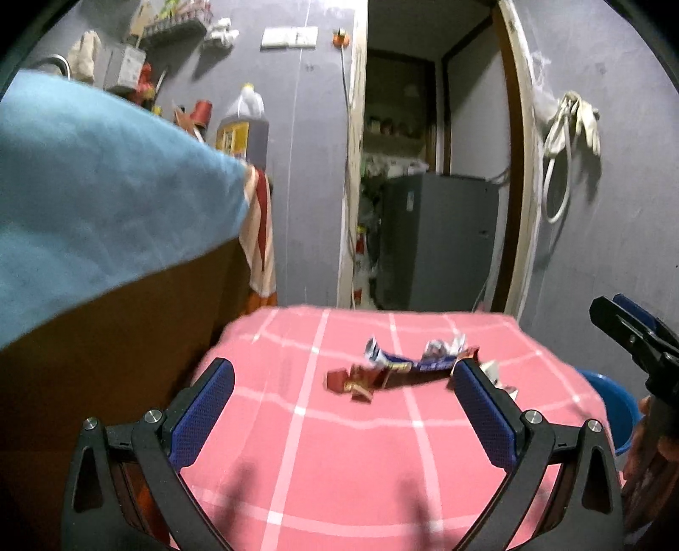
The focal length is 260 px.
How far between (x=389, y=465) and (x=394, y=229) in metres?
1.35

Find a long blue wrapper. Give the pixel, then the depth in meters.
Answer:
(408,363), 0.254 meters

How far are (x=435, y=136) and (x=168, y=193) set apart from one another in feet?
7.03

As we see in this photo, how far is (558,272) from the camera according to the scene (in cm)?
76.5

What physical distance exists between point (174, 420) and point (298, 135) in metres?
0.75

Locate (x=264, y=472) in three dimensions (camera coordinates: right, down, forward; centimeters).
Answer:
(-5.3, 13.0, 14.0)

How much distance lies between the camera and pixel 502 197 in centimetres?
114.2

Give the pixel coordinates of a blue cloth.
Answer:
(98, 204)

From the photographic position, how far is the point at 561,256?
0.75 metres

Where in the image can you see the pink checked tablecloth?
(340, 458)

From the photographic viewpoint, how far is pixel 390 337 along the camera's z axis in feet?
1.21

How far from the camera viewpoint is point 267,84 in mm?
576

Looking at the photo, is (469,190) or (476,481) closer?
(476,481)

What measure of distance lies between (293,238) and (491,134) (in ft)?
4.37

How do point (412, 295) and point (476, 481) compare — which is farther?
point (412, 295)

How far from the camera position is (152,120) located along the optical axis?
119mm

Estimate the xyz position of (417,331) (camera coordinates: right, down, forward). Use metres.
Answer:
(0.120, 0.072, 0.395)

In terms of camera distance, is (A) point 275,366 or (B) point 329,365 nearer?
(A) point 275,366

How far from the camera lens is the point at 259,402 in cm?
20.0

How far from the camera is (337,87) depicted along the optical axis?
1.988 ft
